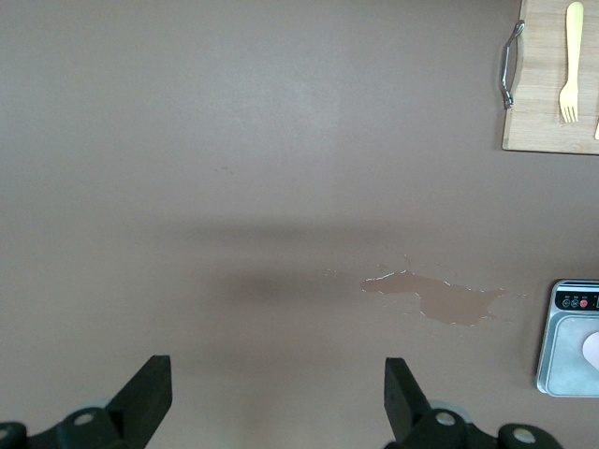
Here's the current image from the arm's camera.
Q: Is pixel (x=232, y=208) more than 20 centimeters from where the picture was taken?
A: Yes
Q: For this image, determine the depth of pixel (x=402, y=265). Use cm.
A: 57.9
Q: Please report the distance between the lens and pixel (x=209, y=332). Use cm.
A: 59.1
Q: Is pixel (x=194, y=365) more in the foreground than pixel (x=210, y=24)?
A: No
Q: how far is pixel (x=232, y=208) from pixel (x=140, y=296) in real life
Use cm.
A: 20.8
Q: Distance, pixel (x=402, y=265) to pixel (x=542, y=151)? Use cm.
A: 27.3
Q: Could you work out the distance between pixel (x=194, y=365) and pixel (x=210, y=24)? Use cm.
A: 52.5
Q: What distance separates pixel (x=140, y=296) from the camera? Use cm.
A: 57.6
